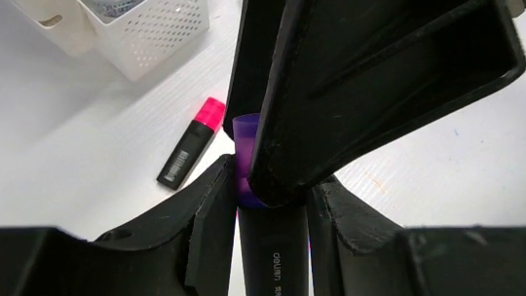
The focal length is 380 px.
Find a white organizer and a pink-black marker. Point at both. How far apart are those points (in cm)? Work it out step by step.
White organizer: at (158, 28), depth ~ 39.2 cm
Pink-black marker: at (193, 143), depth ~ 39.0 cm
Offset across the image ~ 12.4 cm
Depth offset = 39.2 - 39.0 = 0.2 cm
Distance = sqrt(offset across the image**2 + depth offset**2) = sqrt(12.4**2 + 0.2**2) = 12.4 cm
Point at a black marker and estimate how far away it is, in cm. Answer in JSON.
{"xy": [276, 282], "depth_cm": 14.4}
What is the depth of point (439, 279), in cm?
3.2
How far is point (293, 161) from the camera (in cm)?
10.9
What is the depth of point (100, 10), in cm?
41.7
